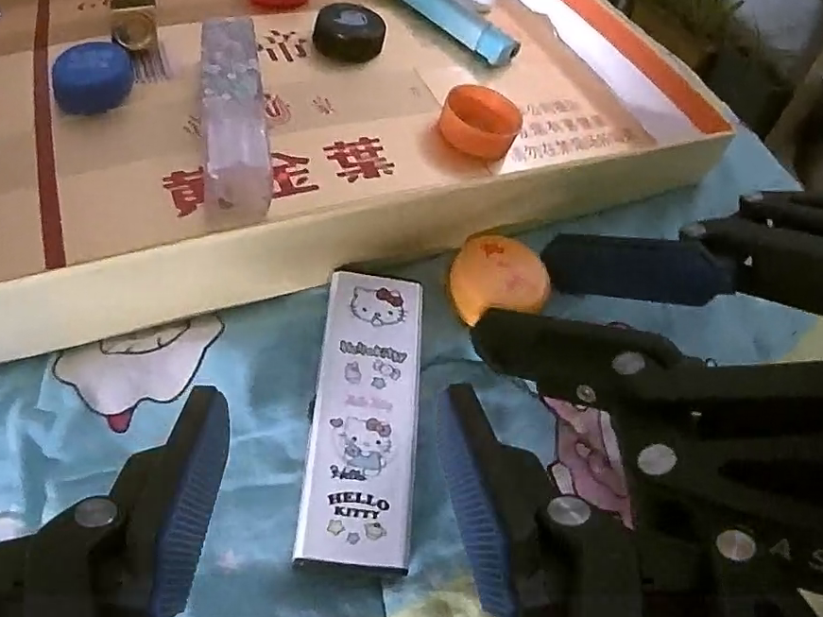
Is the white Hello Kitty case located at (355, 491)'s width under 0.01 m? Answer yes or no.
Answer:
No.
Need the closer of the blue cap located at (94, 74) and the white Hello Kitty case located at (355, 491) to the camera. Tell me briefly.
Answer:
The white Hello Kitty case, it seems.
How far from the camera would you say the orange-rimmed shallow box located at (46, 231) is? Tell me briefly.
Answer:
Somewhere near 0.159 m.
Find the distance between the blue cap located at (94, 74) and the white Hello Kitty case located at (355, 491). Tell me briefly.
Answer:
roughly 0.157 m
